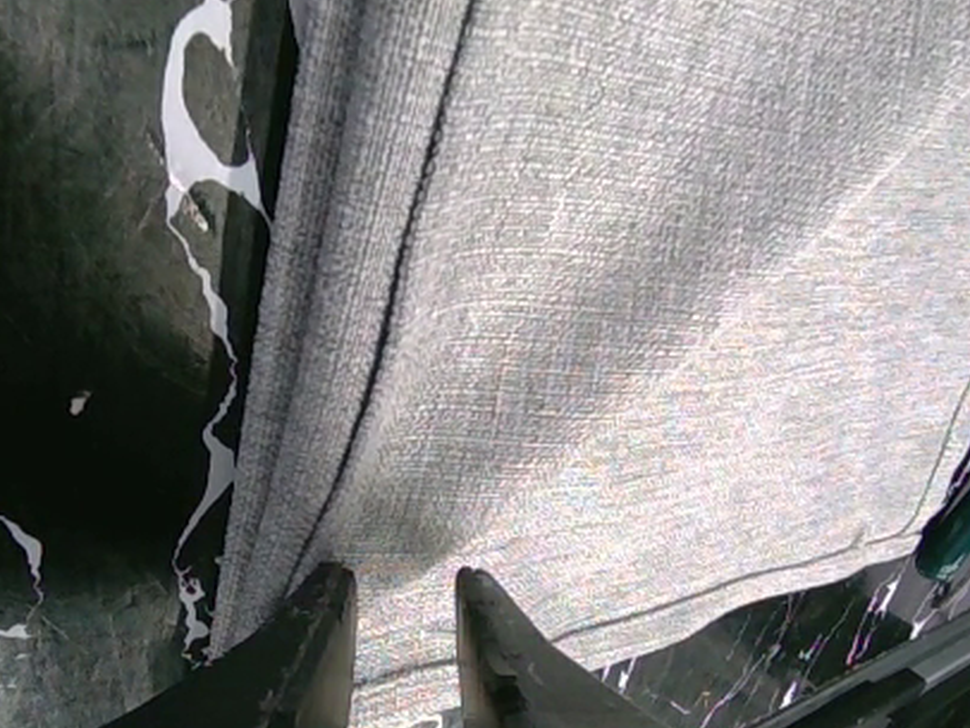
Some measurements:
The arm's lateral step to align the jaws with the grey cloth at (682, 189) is 0.045 meters to the right.
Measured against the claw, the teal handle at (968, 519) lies right.
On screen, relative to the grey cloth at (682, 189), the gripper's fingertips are lower.
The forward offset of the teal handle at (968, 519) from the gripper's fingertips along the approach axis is 0.119 meters.
